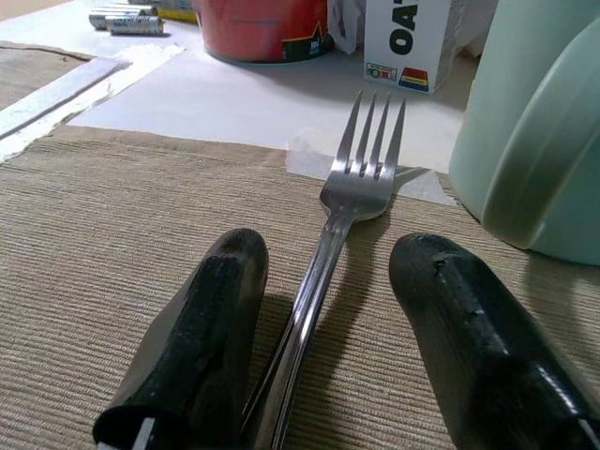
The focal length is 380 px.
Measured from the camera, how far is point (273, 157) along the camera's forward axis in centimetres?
16.5

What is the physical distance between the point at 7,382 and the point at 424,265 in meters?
0.103

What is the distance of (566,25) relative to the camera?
0.274 feet

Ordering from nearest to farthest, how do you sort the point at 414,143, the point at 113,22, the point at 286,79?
1. the point at 414,143
2. the point at 286,79
3. the point at 113,22

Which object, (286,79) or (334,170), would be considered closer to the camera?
(334,170)

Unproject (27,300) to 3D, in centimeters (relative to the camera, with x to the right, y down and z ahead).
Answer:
(-7.8, 2.3, 10.8)

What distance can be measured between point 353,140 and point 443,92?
0.086 m

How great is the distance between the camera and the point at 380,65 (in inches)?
8.96

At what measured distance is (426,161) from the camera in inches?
6.40

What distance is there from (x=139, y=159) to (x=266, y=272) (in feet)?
0.299

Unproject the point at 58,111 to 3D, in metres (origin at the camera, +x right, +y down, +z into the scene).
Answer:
(-0.131, -0.059, 0.204)

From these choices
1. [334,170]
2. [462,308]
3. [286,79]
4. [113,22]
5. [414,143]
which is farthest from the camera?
[113,22]

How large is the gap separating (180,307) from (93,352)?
0.043 meters

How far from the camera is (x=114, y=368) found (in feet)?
0.302

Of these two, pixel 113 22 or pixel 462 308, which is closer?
pixel 462 308

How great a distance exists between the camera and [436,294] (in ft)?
0.265

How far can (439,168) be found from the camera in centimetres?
15.9

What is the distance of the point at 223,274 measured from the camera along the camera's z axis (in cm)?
7.9

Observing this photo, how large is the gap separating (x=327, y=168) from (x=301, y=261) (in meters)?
0.054

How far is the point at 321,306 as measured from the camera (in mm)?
103

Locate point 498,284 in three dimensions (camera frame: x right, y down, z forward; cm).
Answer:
(3.9, 1.3, 7.4)

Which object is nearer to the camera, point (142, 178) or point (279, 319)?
point (279, 319)

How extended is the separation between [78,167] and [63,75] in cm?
12.3
